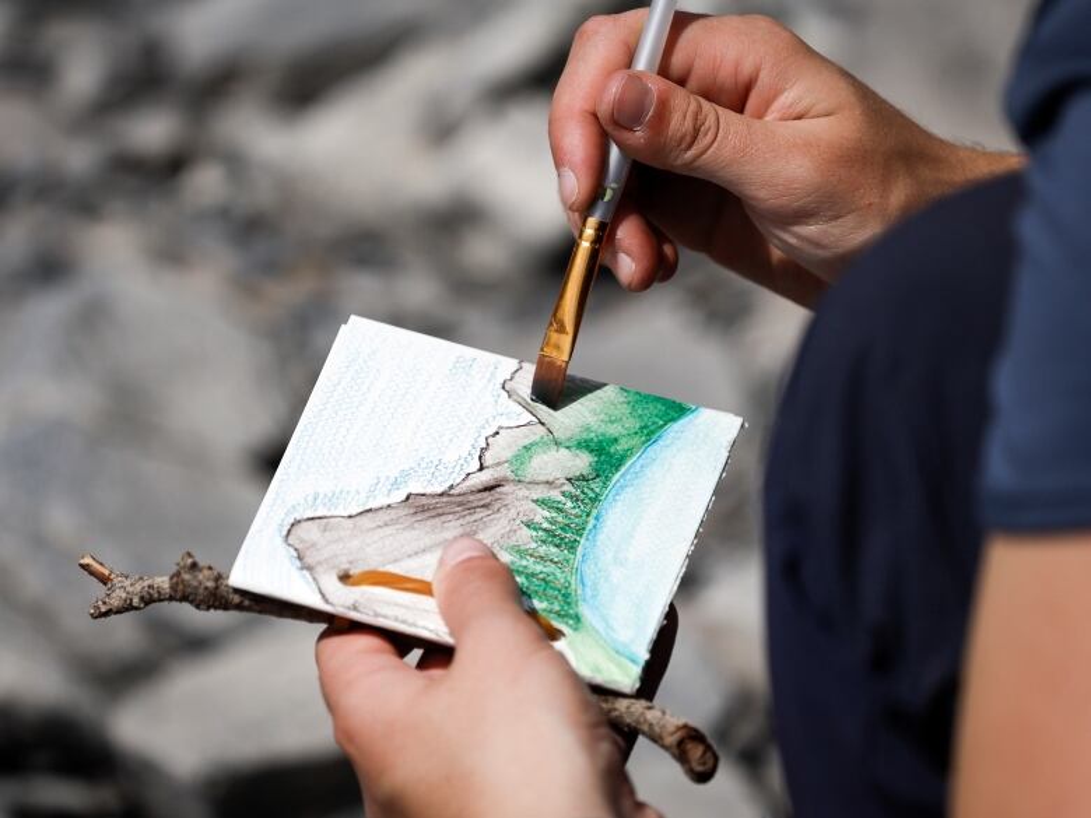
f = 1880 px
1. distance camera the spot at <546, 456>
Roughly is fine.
56 centimetres
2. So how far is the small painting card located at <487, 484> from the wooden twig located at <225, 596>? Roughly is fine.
8 centimetres
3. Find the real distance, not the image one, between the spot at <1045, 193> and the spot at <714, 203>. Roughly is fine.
30 centimetres
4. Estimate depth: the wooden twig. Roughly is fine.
52 centimetres
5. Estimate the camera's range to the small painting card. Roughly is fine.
55 centimetres
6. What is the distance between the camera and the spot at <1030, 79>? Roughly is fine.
40 centimetres
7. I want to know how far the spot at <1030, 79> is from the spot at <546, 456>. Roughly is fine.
21 centimetres
